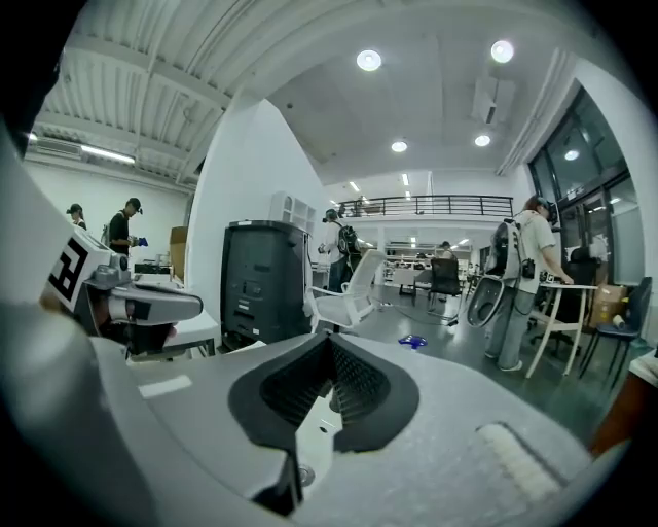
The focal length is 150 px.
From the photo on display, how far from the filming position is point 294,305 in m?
1.120

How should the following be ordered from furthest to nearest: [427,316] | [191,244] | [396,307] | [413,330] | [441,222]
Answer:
[441,222], [396,307], [427,316], [413,330], [191,244]

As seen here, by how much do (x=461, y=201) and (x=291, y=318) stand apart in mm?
6399

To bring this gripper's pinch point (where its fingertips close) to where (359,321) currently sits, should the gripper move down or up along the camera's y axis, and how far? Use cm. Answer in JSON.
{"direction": "down", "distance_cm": 35.0}

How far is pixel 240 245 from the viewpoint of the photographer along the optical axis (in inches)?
40.92

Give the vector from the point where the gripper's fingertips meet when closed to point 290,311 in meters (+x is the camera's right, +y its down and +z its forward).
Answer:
(-0.271, 0.326, 0.964)

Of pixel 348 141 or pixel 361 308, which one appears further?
pixel 348 141

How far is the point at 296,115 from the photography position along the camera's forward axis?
3.929m

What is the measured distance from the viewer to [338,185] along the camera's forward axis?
24.906 feet

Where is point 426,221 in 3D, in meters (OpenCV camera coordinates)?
(3.390, -1.296, 4.815)

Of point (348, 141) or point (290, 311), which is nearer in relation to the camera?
point (290, 311)

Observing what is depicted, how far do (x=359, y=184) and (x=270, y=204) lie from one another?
19.797 feet

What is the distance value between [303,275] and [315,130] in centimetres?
573.4

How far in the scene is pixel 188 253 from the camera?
867 mm

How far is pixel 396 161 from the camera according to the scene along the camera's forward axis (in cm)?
529.1

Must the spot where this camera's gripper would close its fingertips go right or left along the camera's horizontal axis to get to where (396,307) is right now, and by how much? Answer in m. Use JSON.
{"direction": "right", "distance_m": 1.260}

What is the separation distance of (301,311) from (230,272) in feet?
2.092

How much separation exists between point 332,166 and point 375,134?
2.537 meters

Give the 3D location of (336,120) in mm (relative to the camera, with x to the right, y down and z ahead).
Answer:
(256, -4523, 4087)

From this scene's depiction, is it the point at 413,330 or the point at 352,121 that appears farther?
the point at 352,121

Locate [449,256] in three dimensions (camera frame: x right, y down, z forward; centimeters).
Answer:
(280.6, -5.0, 306.7)

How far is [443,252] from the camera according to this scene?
3.225 m

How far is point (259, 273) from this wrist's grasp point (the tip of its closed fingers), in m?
0.985

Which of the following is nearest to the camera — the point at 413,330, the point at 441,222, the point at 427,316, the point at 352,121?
the point at 413,330

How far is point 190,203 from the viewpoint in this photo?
2.056m

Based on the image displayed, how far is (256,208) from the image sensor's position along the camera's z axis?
2.148m

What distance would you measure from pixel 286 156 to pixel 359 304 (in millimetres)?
2834
